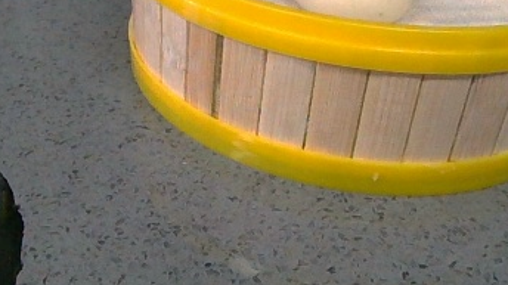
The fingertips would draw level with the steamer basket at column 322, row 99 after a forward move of 3.8 inches.
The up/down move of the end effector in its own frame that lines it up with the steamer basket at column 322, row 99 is 1.3 inches down.
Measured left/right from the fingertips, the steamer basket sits 1.2 inches to the right.
